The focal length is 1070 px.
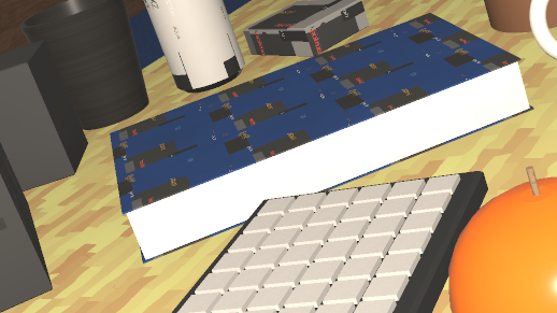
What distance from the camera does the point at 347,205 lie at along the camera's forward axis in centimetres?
55.4

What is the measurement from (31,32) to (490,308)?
608 millimetres

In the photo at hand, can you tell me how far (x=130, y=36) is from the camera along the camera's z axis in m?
0.90

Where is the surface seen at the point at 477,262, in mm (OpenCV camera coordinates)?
(67, 36, 357)

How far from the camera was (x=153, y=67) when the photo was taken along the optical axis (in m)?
1.05

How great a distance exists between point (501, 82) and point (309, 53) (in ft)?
0.97

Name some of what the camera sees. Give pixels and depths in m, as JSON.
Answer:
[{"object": "jar", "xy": [191, 22], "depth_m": 0.878}]

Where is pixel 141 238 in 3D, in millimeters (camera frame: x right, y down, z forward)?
(-77, 46, 610)

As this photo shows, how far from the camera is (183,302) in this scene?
51.7 centimetres

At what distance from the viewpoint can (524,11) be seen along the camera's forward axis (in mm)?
763

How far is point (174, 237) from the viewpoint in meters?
0.61

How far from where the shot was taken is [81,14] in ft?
2.82

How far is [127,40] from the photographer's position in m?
0.90
